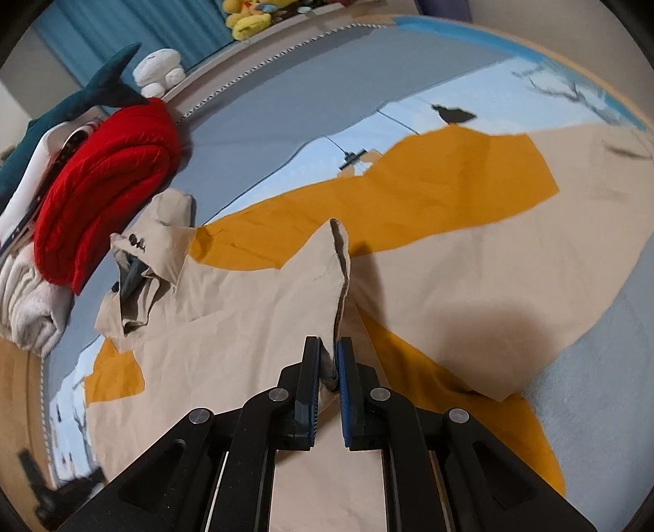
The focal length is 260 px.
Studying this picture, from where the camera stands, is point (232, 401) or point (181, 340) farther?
point (181, 340)

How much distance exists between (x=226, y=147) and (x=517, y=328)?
546 millimetres

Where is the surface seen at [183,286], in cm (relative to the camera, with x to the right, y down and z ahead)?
(-16.3, 2.2, 26.3)

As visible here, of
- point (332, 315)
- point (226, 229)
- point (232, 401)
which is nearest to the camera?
point (332, 315)

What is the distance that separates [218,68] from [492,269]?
1.065 m

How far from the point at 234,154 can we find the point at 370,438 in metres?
0.484

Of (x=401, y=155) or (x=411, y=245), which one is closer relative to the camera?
(x=411, y=245)

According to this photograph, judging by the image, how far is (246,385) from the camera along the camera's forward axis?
0.198m

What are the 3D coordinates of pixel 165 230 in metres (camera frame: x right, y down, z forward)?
(-0.190, -0.043, 0.261)

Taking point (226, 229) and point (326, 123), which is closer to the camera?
point (226, 229)

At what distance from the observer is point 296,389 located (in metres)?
0.083

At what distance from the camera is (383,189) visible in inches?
9.57

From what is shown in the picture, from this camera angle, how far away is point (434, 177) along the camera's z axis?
21.4cm

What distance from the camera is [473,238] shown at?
0.598 feet

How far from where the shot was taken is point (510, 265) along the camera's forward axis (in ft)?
0.536

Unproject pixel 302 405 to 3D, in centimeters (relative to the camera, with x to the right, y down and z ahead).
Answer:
(-0.8, 4.4, 7.3)

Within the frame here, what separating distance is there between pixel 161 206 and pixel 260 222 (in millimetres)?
220

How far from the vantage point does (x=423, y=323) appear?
0.174 m

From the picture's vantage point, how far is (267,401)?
73 millimetres

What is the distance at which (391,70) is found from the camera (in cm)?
39.8

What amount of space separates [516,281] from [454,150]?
137 mm

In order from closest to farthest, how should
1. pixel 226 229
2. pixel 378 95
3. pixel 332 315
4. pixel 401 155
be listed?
1. pixel 332 315
2. pixel 401 155
3. pixel 226 229
4. pixel 378 95

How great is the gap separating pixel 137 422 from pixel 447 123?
0.565 meters
